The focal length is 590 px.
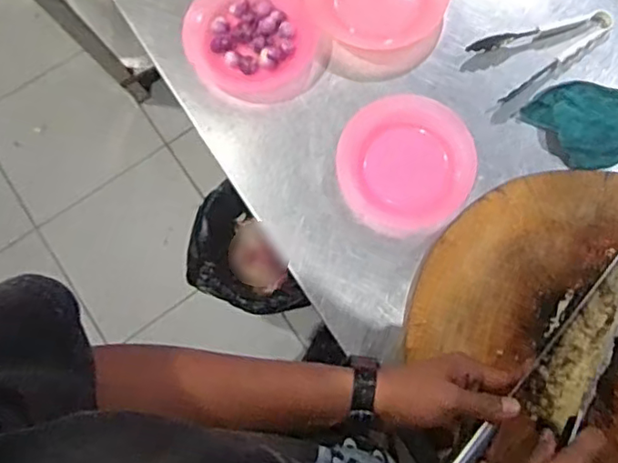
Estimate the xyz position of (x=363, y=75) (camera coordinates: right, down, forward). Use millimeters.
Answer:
(73, -210, 776)

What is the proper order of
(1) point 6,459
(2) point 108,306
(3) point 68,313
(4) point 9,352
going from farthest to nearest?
1. (2) point 108,306
2. (3) point 68,313
3. (4) point 9,352
4. (1) point 6,459

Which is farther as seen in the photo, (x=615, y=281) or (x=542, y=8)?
(x=542, y=8)

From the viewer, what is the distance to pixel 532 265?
0.631m

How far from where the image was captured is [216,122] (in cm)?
78.7

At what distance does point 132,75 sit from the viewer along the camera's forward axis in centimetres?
161.5

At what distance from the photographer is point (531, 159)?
0.724 meters

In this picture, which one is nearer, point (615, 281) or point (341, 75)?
point (615, 281)

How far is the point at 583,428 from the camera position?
54.2cm

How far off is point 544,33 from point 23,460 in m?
0.727

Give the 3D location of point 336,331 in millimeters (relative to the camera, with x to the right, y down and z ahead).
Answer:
(35, 116, 724)

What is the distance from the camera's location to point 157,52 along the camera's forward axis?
2.715ft

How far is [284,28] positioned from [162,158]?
0.954 meters

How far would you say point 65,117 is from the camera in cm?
171.4

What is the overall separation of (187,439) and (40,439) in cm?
7.7

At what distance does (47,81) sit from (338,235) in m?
1.296

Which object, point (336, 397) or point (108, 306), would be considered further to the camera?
point (108, 306)

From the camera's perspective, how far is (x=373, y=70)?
30.49 inches

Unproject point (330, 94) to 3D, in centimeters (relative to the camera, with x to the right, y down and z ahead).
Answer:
(3.0, -18.2, 77.6)

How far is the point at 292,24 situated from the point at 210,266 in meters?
0.651

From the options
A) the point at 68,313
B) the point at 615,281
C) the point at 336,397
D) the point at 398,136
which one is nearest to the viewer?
the point at 68,313

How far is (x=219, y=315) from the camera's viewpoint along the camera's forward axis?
1.545 metres

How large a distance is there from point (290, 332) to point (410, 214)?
2.727 ft
